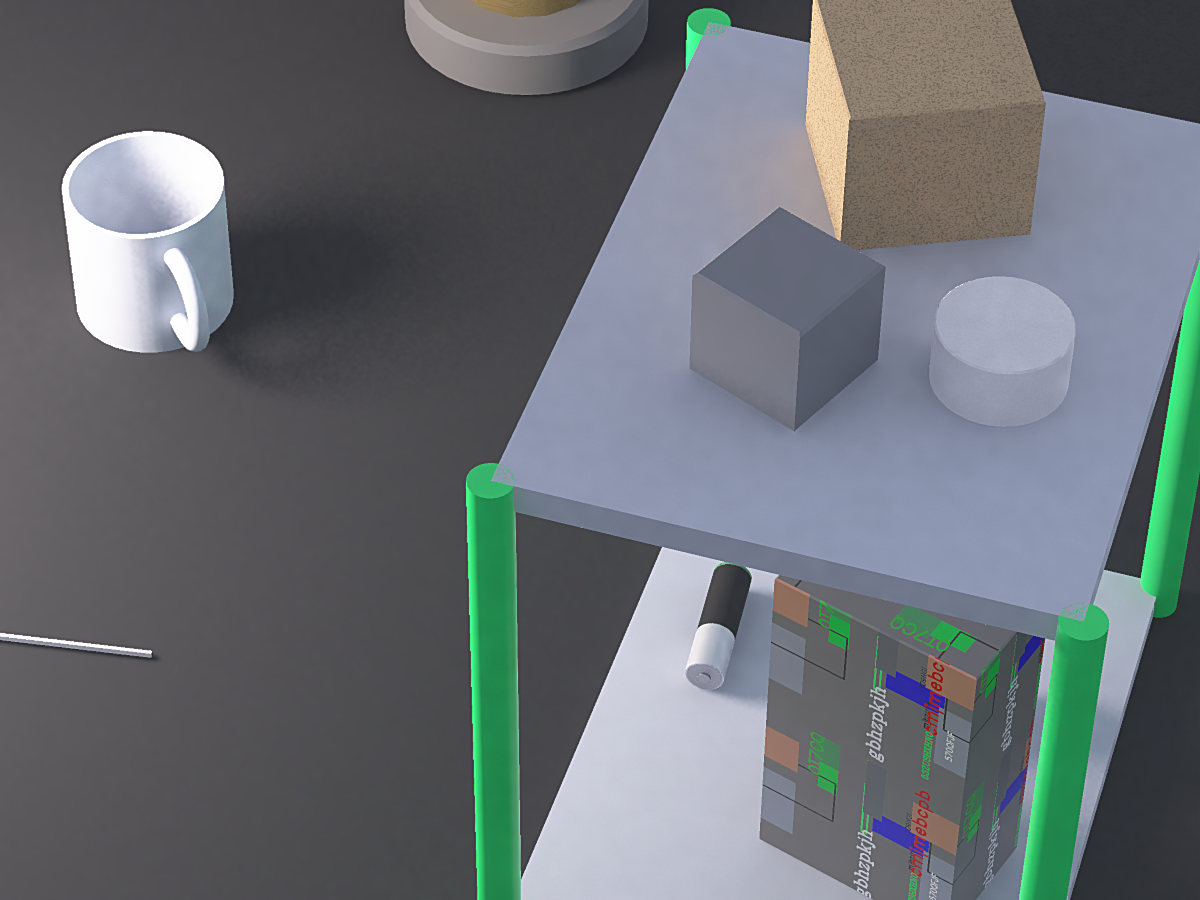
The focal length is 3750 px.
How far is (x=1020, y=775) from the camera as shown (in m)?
1.61

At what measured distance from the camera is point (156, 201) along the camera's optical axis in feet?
6.31

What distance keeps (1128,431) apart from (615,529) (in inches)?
7.97

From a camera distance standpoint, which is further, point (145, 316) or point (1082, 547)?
point (145, 316)

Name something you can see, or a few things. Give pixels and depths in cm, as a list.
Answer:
- cylinder (1002, 351): 143.3 cm
- battery (718, 626): 172.4 cm

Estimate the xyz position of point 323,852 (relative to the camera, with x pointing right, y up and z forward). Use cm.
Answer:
(-12.3, -17.9, 167.2)

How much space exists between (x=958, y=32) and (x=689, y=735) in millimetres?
372

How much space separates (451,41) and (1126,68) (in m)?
1.17

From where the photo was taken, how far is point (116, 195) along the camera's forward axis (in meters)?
1.91

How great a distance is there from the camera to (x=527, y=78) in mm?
2022

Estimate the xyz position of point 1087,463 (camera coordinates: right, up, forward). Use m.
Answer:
(0.186, -0.005, 1.433)

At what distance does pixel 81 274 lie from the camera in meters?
1.88

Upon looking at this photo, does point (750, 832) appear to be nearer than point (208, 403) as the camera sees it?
Yes

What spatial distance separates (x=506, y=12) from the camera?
2.03 meters

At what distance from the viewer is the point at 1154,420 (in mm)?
1865

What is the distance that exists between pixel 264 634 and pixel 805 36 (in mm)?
519

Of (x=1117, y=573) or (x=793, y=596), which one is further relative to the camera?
(x=1117, y=573)

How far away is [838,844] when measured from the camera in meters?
1.63
